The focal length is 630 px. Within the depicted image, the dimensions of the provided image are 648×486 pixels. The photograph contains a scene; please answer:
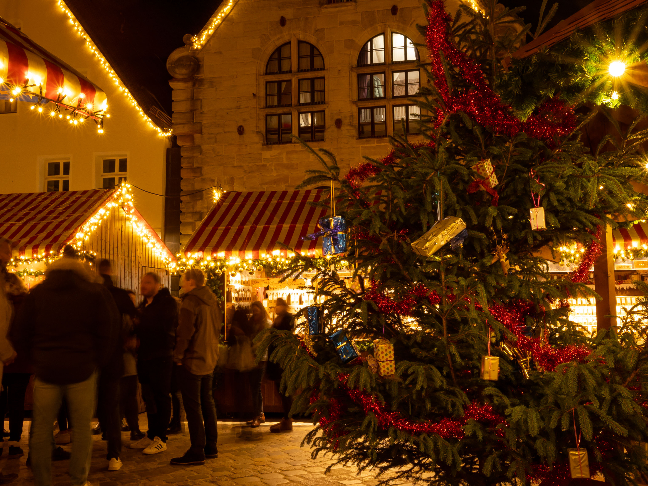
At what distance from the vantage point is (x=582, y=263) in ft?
13.4

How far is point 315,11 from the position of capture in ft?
44.9

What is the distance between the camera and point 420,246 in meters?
3.47

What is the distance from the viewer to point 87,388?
17.1 ft

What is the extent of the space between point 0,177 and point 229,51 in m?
6.40

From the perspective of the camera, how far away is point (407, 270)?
373 cm

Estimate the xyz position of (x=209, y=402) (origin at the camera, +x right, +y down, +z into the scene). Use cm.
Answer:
(-121, 170, 678)

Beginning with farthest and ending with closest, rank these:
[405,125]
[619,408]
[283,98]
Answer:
[283,98]
[405,125]
[619,408]

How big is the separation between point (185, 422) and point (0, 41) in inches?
247

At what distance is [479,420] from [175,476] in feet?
11.9

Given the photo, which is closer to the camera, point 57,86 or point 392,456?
point 392,456

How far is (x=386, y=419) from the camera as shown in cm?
347

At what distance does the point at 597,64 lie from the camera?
3.43 meters

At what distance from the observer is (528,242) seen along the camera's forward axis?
3.89 m

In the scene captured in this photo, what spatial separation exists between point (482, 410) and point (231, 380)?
627 centimetres

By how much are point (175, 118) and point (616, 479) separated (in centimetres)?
1259

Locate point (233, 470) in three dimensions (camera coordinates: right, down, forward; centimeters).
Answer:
(-88, 224, 624)

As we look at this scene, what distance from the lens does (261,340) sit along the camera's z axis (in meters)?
3.96

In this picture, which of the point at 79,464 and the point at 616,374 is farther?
the point at 79,464

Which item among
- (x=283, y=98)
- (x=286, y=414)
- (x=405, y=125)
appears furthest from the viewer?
(x=283, y=98)

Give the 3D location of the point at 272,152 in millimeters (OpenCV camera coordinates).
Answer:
(-1072, -1936, 13570)

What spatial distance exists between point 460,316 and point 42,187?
1412cm
